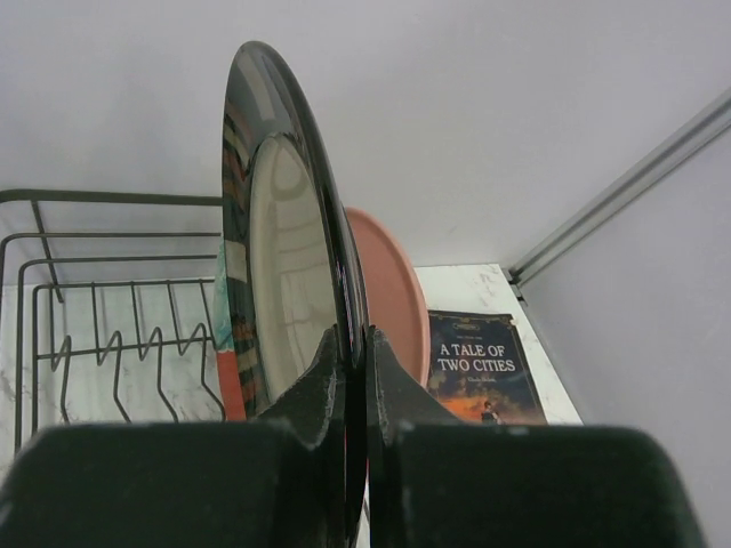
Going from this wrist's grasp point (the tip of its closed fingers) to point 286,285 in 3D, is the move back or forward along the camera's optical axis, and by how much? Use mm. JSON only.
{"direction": "forward", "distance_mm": 54}

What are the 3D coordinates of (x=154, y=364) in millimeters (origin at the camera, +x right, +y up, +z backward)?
(-182, -78, -388)

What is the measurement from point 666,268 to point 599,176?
0.473 ft

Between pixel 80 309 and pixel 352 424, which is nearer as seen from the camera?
pixel 352 424

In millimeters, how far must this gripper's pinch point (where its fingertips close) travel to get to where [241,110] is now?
115

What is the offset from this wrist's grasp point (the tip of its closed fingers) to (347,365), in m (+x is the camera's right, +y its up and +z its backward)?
(-0.002, -0.001, 0.043)

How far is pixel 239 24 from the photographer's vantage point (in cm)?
25.0

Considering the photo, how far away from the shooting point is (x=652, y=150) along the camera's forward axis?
539 mm

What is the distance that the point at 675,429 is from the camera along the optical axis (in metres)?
0.557

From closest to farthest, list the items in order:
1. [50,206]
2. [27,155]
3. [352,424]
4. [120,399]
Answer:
[352,424]
[27,155]
[50,206]
[120,399]

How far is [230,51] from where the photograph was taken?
26.3 centimetres

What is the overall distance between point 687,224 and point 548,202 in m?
0.160

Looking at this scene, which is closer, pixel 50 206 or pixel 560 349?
pixel 50 206

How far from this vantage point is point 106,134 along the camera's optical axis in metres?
0.283

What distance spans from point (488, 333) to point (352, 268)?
481 millimetres

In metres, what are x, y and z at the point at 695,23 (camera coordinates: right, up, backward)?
(0.276, 0.210, -0.370)

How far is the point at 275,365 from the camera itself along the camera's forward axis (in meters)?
0.229

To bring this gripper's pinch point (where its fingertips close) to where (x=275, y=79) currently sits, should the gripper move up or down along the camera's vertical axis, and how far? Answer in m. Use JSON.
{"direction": "up", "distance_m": 0.083}

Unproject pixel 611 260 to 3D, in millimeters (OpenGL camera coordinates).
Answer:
(343, 19, -613)

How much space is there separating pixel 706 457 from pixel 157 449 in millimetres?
686

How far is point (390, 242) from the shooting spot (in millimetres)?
300

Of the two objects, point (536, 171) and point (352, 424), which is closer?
point (352, 424)

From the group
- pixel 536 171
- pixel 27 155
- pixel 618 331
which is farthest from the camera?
pixel 618 331

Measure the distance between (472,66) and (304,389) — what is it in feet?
1.037

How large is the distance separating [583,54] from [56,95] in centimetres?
37.7

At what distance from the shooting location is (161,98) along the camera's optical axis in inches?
10.82

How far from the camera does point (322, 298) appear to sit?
6.61 inches
